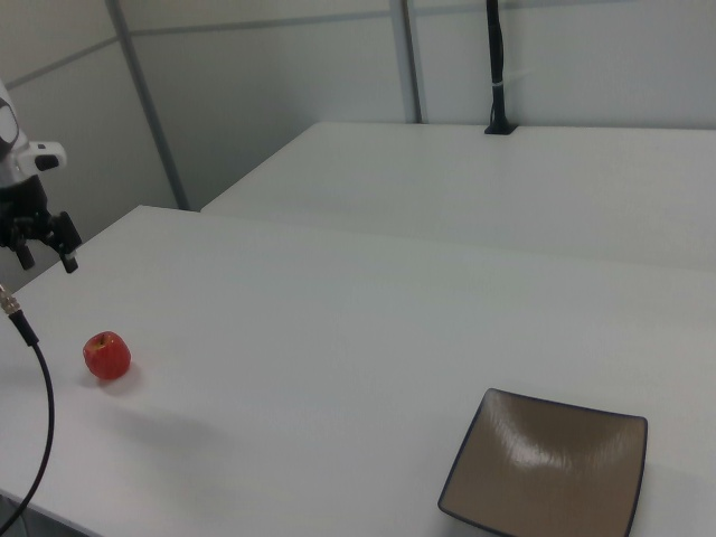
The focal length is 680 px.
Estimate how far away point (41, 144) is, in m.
1.059
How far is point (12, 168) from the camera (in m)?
1.011
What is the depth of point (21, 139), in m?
1.021
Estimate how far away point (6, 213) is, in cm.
104.6
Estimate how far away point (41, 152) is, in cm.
103.1
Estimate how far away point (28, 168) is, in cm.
102.4
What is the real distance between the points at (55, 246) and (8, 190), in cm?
11.1
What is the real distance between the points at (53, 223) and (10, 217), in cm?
6.3
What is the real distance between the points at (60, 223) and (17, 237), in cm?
9.5
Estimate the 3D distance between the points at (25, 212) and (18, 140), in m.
0.110
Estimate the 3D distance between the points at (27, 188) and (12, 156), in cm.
5.7
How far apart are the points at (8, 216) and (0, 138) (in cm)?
17.4
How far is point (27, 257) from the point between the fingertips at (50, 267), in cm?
4.6
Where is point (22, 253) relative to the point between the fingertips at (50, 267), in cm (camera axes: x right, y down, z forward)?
-4.6, -2.4, -0.3
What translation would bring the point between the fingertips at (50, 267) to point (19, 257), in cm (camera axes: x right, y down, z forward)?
-5.0, -1.7, -0.5
